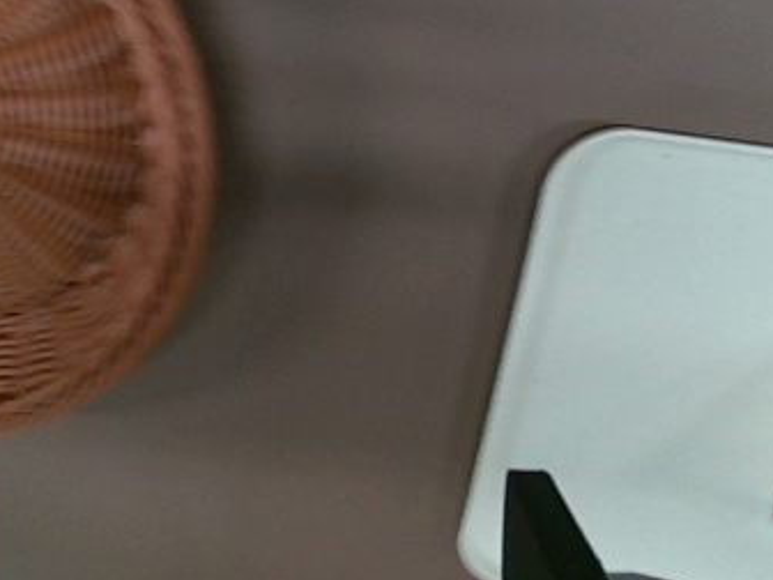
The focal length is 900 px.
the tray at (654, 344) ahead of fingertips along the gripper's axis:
10 inches
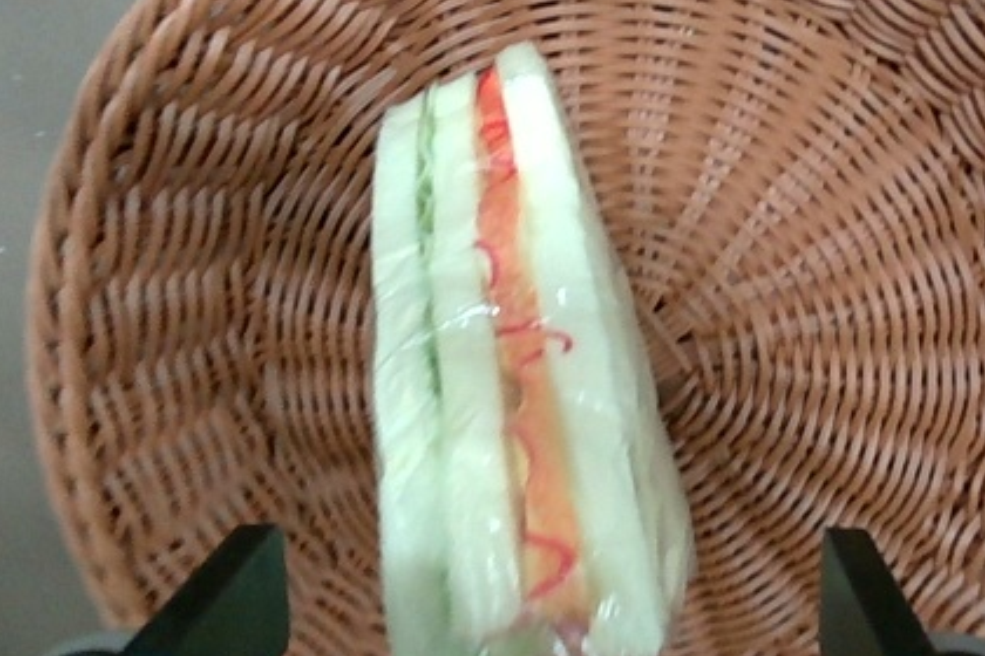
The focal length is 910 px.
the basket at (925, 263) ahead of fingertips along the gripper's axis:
4 inches
